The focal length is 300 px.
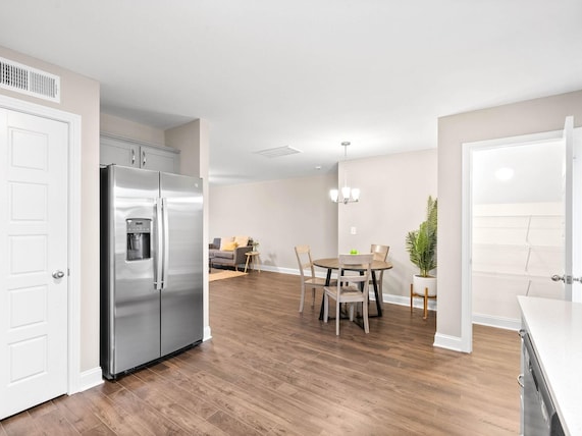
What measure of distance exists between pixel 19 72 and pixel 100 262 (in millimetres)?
1547

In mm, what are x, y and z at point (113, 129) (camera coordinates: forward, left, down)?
(3394, 2004, -996)

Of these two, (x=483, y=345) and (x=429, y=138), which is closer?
(x=483, y=345)

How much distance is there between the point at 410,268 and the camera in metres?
5.13

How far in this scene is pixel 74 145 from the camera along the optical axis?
2.38m

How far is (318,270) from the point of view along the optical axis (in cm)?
736

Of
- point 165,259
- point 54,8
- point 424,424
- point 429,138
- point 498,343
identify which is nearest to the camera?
point 54,8

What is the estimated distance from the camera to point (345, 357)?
306 centimetres

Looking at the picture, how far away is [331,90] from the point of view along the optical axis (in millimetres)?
2743

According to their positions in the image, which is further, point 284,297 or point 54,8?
point 284,297

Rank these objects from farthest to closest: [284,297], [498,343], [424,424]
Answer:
[284,297]
[498,343]
[424,424]

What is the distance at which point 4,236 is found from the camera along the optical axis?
6.68 feet

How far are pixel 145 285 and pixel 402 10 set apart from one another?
285 cm

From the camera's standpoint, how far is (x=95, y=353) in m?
2.53

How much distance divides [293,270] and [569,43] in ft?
21.6

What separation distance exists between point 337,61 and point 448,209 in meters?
2.07

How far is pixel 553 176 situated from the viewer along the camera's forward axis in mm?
3775

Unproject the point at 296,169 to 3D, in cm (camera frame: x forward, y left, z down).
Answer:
(673, -11, -108)

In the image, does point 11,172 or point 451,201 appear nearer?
point 11,172

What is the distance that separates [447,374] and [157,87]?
3.64 metres

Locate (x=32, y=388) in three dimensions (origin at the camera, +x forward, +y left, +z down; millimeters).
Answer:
(2167, 1873, 1235)

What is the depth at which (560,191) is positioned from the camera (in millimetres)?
3782

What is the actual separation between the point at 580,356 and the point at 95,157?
10.5 feet
